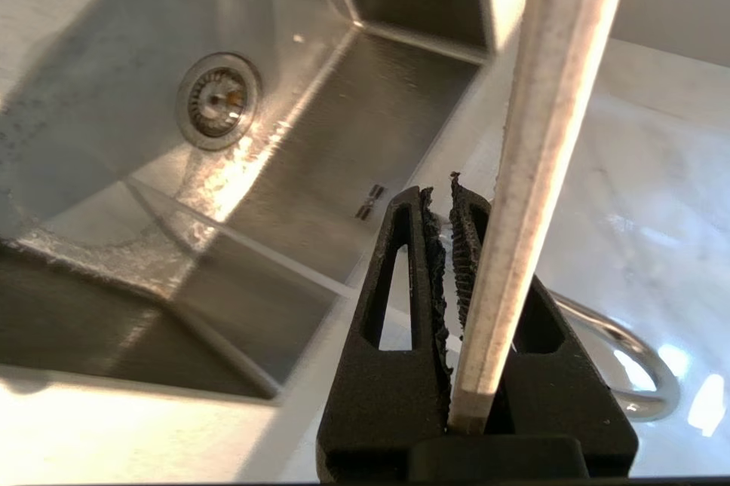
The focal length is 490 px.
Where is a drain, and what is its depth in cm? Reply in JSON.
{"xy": [217, 99], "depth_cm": 56.1}
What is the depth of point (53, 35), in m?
0.396
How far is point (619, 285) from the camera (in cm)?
58.6
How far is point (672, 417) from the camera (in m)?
0.521
